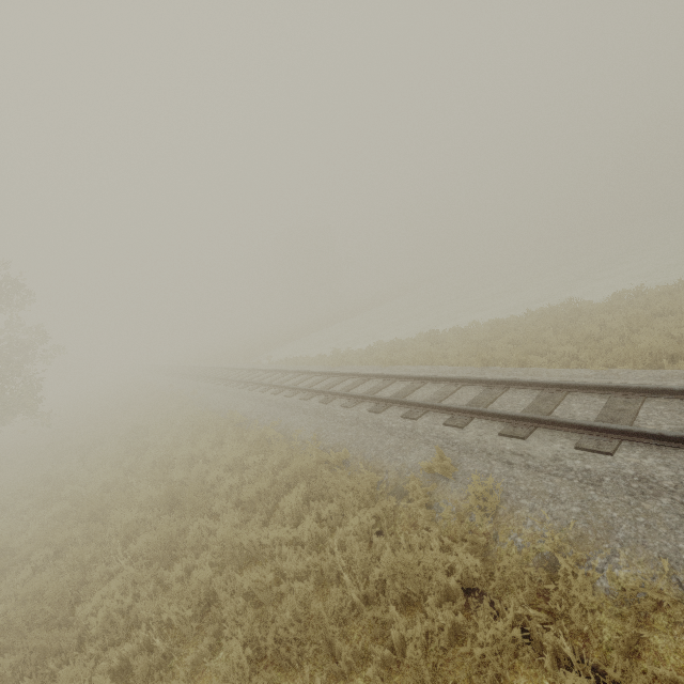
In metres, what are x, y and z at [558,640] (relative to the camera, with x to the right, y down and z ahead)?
(2.11, 2.92, 3.34)

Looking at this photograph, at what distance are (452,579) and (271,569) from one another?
2.66 metres

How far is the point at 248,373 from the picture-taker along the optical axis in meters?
20.5

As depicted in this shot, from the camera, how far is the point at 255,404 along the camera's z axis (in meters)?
13.8

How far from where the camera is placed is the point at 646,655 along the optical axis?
10.5ft

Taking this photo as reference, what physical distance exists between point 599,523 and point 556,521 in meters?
0.45

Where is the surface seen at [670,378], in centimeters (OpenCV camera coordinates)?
(646, 72, 672)

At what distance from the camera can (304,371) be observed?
1546 cm

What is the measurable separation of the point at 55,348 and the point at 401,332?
2252 centimetres

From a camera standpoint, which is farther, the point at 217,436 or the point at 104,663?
the point at 217,436

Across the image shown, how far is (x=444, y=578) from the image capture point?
421cm

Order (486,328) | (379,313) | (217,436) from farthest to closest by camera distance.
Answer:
(379,313)
(486,328)
(217,436)

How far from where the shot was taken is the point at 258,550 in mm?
5859

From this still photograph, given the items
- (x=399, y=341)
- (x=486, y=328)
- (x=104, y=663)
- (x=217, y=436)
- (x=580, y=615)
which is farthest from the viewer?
(x=399, y=341)

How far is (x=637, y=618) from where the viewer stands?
337 centimetres

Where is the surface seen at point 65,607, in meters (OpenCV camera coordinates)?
(-4.76, 4.57, 5.89)

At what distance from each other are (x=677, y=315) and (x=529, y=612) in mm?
10722

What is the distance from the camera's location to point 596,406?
20.5ft

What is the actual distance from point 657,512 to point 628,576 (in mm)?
933

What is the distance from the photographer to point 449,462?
6.00 m

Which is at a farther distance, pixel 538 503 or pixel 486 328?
pixel 486 328

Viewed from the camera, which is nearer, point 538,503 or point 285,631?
point 285,631
